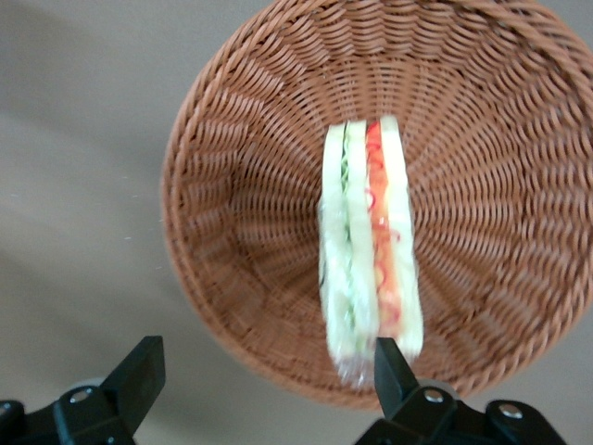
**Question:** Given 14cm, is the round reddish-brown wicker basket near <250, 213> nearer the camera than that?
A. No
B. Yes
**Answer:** A

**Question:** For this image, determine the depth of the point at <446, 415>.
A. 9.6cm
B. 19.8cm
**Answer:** A

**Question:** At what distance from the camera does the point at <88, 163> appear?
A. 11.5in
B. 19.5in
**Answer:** A

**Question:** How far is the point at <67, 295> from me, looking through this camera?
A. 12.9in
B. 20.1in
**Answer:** A

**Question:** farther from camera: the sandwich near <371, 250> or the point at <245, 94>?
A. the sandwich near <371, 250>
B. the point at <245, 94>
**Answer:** B

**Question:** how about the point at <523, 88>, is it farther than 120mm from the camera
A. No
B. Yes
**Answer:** B

